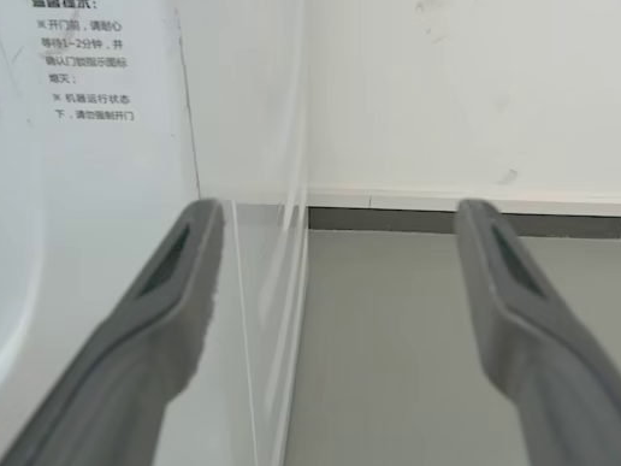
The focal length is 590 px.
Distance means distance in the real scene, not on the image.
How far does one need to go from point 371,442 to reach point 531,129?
494mm

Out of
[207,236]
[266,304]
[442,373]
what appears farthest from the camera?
[442,373]

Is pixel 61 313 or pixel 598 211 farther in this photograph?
pixel 598 211

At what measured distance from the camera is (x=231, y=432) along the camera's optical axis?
13.56 inches

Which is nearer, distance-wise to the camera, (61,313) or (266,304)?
(61,313)

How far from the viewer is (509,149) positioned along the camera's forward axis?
87.7cm

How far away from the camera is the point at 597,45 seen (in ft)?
2.55

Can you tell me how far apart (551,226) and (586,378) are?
0.93 meters

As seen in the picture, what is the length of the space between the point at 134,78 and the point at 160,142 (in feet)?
0.09

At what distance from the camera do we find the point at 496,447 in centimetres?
65.8

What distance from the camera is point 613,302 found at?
83.2cm

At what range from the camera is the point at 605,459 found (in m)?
0.07

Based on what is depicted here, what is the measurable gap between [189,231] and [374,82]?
0.78 metres

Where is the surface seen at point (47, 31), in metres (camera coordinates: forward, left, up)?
(0.208, 0.093, 0.071)

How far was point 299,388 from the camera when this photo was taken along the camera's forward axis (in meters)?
0.74

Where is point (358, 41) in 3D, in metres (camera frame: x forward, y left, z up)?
(0.811, -0.066, 0.268)

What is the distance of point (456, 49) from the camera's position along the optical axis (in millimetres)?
803

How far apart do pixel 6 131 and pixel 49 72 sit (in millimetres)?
53

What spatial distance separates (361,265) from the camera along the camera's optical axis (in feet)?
3.01

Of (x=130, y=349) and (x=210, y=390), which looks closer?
(x=130, y=349)

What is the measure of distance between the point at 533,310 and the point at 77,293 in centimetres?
24.0

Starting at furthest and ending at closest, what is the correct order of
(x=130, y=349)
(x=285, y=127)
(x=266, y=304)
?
(x=285, y=127) → (x=266, y=304) → (x=130, y=349)

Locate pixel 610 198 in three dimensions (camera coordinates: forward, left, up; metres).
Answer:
(0.902, -0.464, 0.054)
